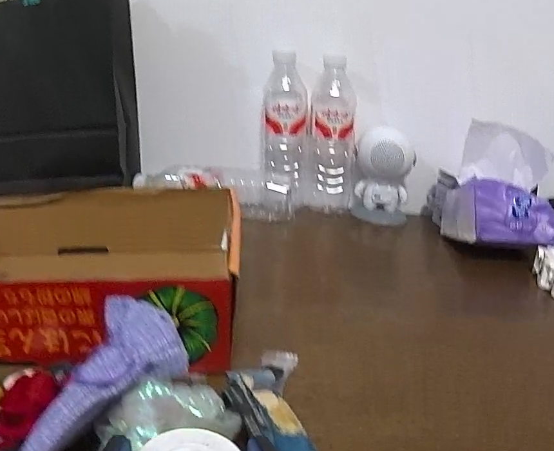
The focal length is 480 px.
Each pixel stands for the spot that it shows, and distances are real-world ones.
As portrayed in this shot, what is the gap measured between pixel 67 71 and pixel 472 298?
54.2 centimetres

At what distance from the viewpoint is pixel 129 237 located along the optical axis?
0.501m

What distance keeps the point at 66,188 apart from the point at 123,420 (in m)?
0.477

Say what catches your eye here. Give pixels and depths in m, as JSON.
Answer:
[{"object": "tissue pack", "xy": [500, 205], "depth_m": 0.549}, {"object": "black paper gift bag", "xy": [39, 88], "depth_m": 0.559}]

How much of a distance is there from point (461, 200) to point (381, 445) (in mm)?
399

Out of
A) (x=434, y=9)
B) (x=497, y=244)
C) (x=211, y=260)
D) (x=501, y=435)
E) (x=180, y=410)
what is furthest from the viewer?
(x=434, y=9)

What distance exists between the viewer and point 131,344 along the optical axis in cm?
20.6

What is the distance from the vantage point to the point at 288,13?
654 millimetres

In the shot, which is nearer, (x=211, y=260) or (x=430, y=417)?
(x=430, y=417)

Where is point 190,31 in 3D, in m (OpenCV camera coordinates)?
(-0.113, -0.289, 0.657)

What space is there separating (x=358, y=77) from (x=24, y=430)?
0.636 meters

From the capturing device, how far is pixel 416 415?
281 mm

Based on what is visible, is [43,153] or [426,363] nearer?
[426,363]

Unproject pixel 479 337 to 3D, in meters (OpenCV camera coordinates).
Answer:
(0.179, 0.087, 0.383)

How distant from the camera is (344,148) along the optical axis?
66.3 centimetres

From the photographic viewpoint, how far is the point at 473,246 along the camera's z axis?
618 millimetres

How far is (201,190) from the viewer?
1.624 ft

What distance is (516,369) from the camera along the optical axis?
34.2cm
